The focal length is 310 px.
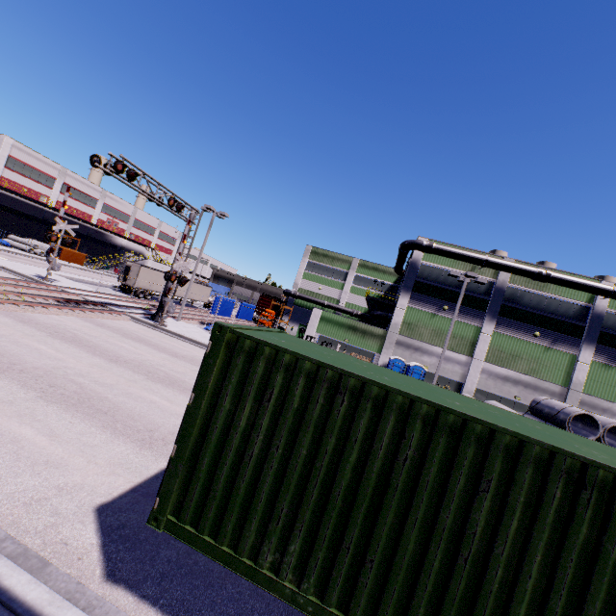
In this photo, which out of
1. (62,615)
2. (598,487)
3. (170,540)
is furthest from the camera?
(170,540)

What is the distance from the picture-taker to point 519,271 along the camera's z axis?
27.4m

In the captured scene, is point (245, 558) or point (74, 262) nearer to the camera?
point (245, 558)

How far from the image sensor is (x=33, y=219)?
48875mm

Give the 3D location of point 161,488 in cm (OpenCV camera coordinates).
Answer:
(-167, 205, 351)

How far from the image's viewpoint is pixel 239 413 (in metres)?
3.43

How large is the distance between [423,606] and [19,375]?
1068 cm

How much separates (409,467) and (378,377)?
938 mm

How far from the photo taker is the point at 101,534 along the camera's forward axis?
4566mm

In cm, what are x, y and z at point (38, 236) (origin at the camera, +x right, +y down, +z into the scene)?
(-4485, -1195, 5134)

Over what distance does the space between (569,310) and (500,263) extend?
7.60 metres

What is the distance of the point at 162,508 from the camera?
3.48 meters

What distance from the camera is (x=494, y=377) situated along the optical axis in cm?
2844

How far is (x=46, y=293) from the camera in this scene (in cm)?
2036

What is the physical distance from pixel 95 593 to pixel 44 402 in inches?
221

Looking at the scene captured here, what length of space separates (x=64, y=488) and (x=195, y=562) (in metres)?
2.61

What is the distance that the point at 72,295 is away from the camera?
72.5 ft

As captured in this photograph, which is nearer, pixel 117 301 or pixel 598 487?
pixel 598 487

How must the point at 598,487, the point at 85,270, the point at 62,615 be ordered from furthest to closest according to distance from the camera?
1. the point at 85,270
2. the point at 62,615
3. the point at 598,487

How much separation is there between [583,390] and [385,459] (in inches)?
1328

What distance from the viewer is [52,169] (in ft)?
166

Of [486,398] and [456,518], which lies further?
[486,398]

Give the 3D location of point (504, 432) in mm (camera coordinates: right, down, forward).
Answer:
(1809, 1145, 2830)
